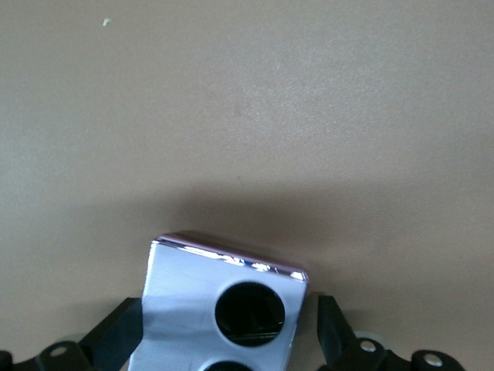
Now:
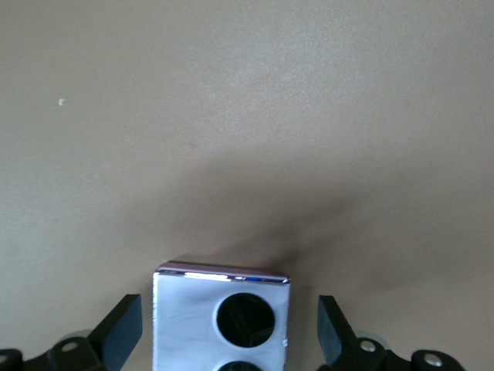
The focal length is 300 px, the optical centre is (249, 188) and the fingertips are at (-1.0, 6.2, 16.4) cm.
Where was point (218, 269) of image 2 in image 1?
[226, 249]
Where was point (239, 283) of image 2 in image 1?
[248, 269]
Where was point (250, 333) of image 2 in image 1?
[248, 333]
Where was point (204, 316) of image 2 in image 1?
[202, 301]
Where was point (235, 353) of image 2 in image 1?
[230, 351]
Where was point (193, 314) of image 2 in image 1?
[189, 296]
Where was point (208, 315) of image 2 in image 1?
[206, 301]
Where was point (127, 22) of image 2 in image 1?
out of view
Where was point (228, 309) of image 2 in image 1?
[231, 300]
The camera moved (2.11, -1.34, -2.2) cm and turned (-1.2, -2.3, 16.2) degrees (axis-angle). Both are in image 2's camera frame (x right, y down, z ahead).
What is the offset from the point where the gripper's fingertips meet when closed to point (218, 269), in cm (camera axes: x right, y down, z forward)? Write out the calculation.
In image 1: (226, 249)
Lens distortion: small
With the camera's turn undone = (226, 249) rotated by (1.2, 2.3, -16.2) degrees = (255, 245)
Shift in x = 255 − 218 = 37 px
Pixels from centre = 255 − 249 = 6 px
Depth = (focal length × move right − pixels from centre × move ahead) / shift = (300 × 2.11 − 6 × (-2.2)) / 37 = (633 − (-13.2)) / 37 = 646.2 / 37 = 17.5 cm
Right of the camera = (x − centre x) × depth / focal length = (218 − 249) × 17.5 / 300 = -1.8 cm
Down from the camera = (y − centre y) × depth / focal length = (269 − 188) × 17.5 / 300 = 4.7 cm
Offset = (right, down, depth) − fingertips = (-1.8, 4.7, 17.5) − (-1.0, 6.2, 16.4) = (-0.8, -1.5, 1.1) cm
Between the fingers? maybe
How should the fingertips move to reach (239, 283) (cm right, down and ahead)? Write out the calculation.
In image 1: (248, 269)
Lens distortion: small
With the camera's turn undone = (248, 269) rotated by (1.2, 2.3, -16.2) degrees = (282, 258)
Shift in x = 282 − 239 = 43 px
Pixels from centre = 282 − 249 = 33 px
Depth = (focal length × move right − pixels from centre × move ahead) / shift = (300 × 2.11 − 33 × (-2.2)) / 43 = (633 − (-72.6)) / 43 = 705.6 / 43 = 16.4 cm
Right of the camera = (x − centre x) × depth / focal length = (239 − 249) × 16.4 / 300 = -0.5 cm
Down from the camera = (y − centre y) × depth / focal length = (283 − 188) × 16.4 / 300 = 5.2 cm
Offset = (right, down, depth) − fingertips = (-0.5, 5.2, 16.4) − (-1.0, 6.2, 16.4) = (0.5, -1.0, 0.0) cm
Between the fingers? maybe
